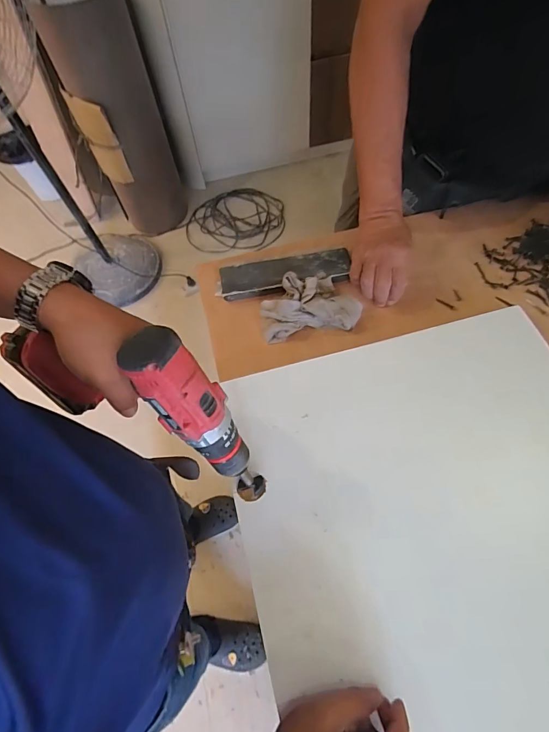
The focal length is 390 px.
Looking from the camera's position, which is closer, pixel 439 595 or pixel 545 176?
pixel 439 595

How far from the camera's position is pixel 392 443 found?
0.547 metres

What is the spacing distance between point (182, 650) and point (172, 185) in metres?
1.573

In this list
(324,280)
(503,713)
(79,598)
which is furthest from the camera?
(324,280)

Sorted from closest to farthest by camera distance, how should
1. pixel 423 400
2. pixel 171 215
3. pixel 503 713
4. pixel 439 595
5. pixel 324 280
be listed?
pixel 503 713 → pixel 439 595 → pixel 423 400 → pixel 324 280 → pixel 171 215

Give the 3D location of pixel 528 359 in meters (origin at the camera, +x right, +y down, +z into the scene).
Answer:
(0.355, -0.009, 0.543)

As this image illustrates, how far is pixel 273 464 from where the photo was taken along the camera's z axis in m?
0.509

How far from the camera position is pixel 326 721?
33.0 centimetres

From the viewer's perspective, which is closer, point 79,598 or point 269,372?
point 79,598

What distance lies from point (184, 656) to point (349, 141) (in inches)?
81.58

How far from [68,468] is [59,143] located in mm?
1798

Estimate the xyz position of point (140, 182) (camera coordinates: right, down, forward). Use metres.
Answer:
(-0.543, -0.742, 1.571)

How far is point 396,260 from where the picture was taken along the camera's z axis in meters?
0.567

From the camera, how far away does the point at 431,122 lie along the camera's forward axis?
629 millimetres

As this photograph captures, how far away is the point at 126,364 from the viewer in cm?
29.9

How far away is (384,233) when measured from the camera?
58.6cm

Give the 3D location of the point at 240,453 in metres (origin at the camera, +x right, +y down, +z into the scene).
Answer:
(-0.035, 0.091, 0.406)

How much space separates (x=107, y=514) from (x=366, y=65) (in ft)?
1.942

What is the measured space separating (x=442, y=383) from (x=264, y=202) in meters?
1.573

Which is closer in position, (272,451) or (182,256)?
(272,451)

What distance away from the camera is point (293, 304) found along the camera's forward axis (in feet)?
1.904

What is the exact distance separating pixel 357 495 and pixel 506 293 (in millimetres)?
397

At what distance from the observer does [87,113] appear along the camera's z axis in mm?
1369
